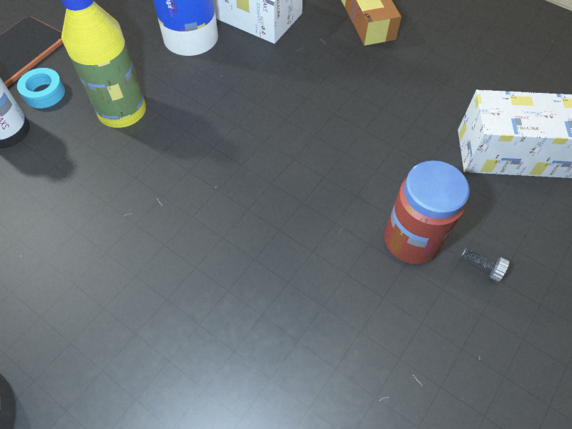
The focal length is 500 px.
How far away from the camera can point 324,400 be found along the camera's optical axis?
458 millimetres

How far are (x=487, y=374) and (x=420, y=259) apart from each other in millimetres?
123

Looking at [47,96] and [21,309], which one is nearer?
[21,309]

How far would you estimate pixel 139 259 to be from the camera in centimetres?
52.8

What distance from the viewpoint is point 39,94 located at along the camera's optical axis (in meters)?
0.620

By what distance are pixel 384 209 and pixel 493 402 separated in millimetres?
219

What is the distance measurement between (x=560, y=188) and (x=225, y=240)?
15.24 inches

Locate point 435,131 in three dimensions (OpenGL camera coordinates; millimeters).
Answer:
(185, 103, -620)

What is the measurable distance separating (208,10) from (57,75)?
0.208 m

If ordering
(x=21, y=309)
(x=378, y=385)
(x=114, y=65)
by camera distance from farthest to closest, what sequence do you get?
1. (x=114, y=65)
2. (x=21, y=309)
3. (x=378, y=385)

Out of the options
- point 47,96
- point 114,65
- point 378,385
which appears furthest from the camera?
point 47,96

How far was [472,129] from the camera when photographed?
565 mm

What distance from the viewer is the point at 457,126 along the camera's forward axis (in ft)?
2.045

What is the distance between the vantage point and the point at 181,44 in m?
0.668

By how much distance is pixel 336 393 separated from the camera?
0.461 m

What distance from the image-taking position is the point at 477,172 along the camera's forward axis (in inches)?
23.09

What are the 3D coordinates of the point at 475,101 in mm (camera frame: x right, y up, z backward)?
(212, 127, -563)

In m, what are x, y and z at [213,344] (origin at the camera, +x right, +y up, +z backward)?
(-0.070, -0.125, -0.483)

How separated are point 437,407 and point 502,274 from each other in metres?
0.146

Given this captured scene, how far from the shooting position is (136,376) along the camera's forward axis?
1.533 ft

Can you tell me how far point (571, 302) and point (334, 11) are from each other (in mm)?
497

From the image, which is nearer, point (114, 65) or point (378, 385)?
point (378, 385)
